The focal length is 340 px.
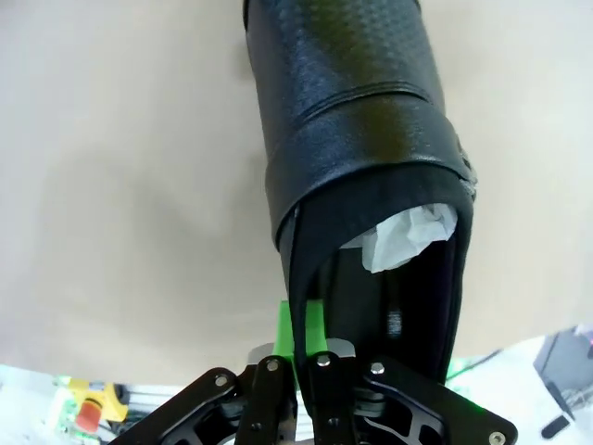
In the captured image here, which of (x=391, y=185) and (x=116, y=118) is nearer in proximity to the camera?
(x=391, y=185)

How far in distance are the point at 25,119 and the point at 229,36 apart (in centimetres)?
14.8

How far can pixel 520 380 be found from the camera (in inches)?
16.67

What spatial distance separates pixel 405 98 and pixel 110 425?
61.9cm

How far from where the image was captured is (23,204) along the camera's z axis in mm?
187

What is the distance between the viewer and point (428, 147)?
86 millimetres

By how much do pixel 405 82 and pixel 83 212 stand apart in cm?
20.9

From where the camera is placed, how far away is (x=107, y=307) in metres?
0.229

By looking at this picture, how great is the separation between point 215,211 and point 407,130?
0.146 meters

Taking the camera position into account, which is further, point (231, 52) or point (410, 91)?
point (231, 52)

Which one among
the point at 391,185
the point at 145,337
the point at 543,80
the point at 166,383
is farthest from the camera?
the point at 166,383

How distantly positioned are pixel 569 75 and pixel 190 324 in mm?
364

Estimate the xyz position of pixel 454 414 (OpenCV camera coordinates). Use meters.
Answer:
(0.041, 0.050, 0.073)

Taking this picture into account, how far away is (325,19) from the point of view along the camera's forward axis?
0.099 metres

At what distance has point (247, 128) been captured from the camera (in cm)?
18.8

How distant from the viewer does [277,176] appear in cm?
10.3

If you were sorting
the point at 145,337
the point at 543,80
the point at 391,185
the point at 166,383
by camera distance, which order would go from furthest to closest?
1. the point at 166,383
2. the point at 145,337
3. the point at 543,80
4. the point at 391,185

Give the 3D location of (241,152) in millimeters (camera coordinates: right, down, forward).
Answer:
(-34, -44, 194)

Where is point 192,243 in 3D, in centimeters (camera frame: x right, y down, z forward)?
(-7.0, 1.1, 21.5)

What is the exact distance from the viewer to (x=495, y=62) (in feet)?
0.595

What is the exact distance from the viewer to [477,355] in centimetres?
30.0

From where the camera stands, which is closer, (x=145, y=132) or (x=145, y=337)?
(x=145, y=132)

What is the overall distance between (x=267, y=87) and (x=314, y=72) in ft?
0.072
